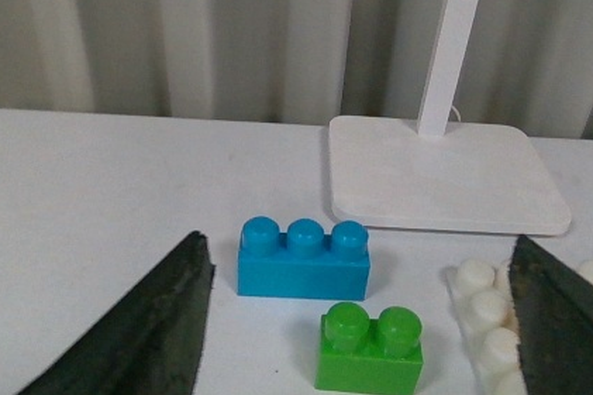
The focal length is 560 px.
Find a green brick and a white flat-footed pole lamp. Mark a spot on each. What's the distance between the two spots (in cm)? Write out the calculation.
Green brick: pixel (368, 356), depth: about 34.7 cm
White flat-footed pole lamp: pixel (431, 174), depth: about 55.7 cm
Offset in the image plane: about 13.5 cm
Depth offset = 55.7 - 34.7 = 21.0 cm
Distance = sqrt(offset in the image plane^2 + depth offset^2) = sqrt(13.5^2 + 21.0^2) = 25.0 cm
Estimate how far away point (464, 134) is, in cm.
62.3
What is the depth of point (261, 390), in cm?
36.6
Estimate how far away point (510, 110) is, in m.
0.728
